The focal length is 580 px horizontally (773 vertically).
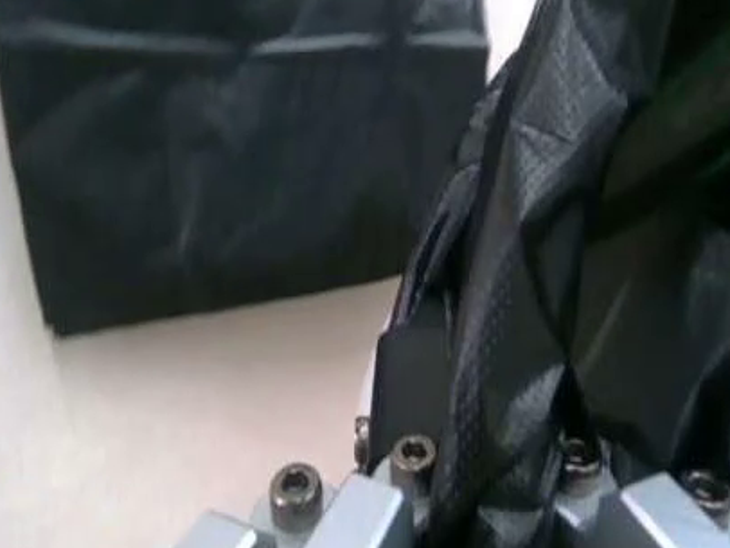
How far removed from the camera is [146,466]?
1.269 feet

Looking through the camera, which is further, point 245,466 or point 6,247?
point 245,466

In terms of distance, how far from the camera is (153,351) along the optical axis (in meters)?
0.382

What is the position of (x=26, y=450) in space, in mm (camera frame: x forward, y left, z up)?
(355, 200, -79)

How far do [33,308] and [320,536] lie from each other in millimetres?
328

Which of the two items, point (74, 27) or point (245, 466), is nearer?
point (74, 27)

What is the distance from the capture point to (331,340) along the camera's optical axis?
43.5 centimetres

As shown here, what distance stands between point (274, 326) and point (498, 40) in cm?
24.1

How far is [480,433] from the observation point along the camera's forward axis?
8.6 centimetres

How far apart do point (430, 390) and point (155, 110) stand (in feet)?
0.904

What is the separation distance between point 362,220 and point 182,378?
5.59 inches

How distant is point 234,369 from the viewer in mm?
406

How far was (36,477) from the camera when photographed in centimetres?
36.0

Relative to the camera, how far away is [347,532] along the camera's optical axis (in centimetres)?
7.7

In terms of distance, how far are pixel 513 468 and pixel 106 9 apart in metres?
0.311

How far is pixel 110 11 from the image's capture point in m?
0.323

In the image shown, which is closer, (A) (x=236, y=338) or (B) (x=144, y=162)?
(B) (x=144, y=162)

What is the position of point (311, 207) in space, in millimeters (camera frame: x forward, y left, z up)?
(377, 33, 31)

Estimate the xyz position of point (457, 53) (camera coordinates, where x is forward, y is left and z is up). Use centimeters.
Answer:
(40.9, -6.6, 11.5)

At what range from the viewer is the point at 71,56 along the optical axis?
321 millimetres

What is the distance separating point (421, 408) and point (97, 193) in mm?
280
